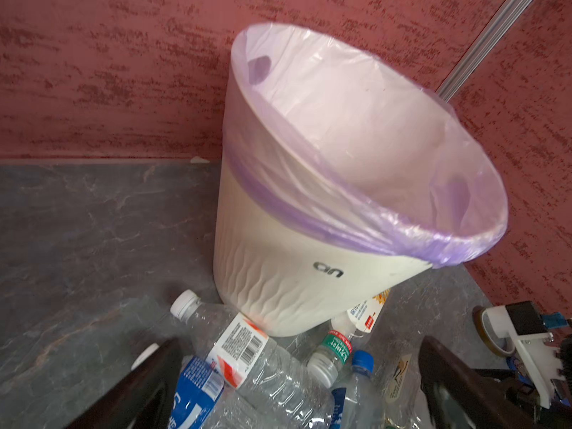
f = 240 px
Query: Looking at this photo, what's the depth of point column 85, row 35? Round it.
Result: About 0.32 meters from the camera.
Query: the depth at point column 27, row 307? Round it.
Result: Around 0.30 meters.
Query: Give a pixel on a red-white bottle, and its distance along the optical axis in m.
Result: column 242, row 345, 0.29 meters
